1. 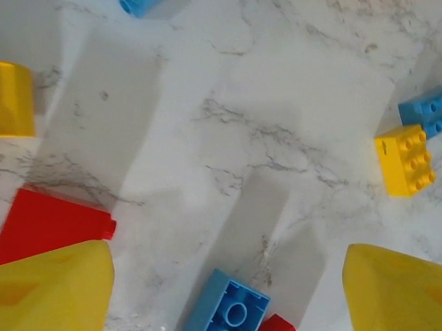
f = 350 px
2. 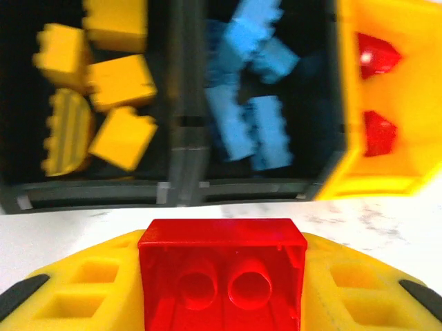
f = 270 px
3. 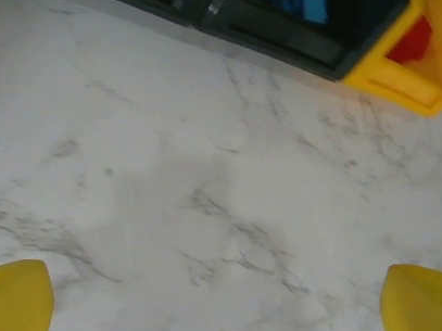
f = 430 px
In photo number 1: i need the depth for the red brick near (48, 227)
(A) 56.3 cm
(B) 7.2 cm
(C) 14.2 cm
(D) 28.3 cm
C

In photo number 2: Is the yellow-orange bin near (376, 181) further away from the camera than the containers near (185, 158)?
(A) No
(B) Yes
B

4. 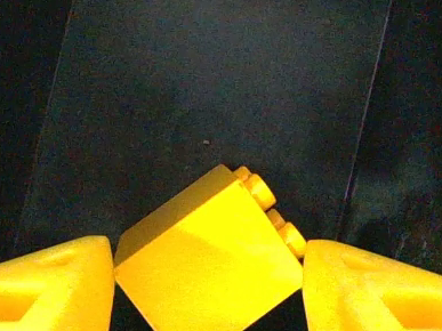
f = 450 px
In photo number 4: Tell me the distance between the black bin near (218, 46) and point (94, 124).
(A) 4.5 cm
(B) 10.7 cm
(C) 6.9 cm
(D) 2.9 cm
A

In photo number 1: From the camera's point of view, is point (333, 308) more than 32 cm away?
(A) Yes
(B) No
B

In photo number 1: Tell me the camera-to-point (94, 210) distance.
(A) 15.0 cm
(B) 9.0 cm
A

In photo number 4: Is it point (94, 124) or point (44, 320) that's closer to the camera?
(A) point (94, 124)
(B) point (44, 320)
B

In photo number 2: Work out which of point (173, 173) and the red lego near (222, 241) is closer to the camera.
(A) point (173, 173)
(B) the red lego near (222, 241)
B

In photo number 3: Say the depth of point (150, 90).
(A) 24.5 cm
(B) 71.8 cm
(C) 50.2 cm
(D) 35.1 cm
A

